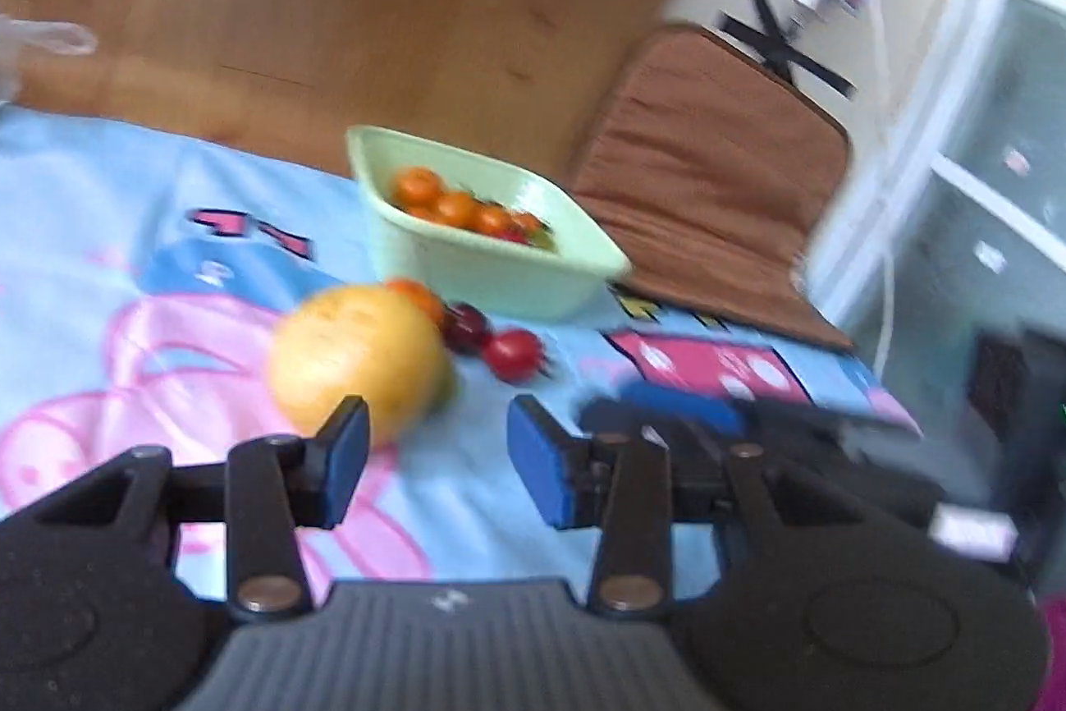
Using top-left origin pixel coordinates, which of the big yellow-orange fruit near 363,342 or the orange tomato near 418,187 has the minimum vertical coordinate?
the orange tomato

For an observer way out past the orange tomato near 418,187 and the big yellow-orange fruit near 363,342, facing the camera, which would be the background object, the orange tomato near 418,187 or the big yellow-orange fruit near 363,342?
the big yellow-orange fruit

